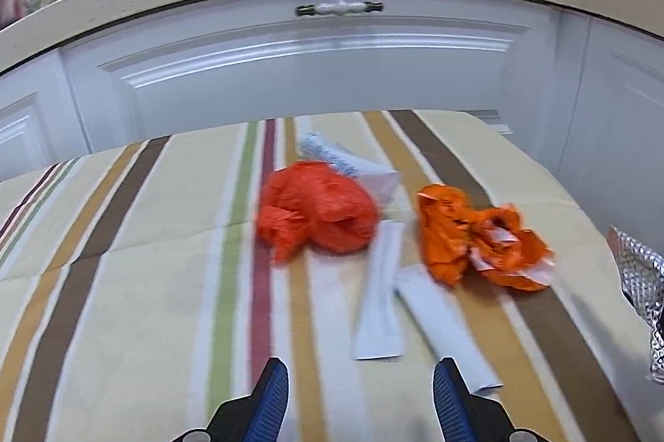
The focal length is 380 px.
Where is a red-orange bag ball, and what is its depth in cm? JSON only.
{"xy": [307, 202], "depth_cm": 20.6}
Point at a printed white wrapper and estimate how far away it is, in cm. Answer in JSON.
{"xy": [650, 289], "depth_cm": 13.3}
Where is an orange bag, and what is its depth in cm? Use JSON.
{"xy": [461, 236], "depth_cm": 19.6}
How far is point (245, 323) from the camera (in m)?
0.19
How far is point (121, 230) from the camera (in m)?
0.25
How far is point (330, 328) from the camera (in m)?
0.19
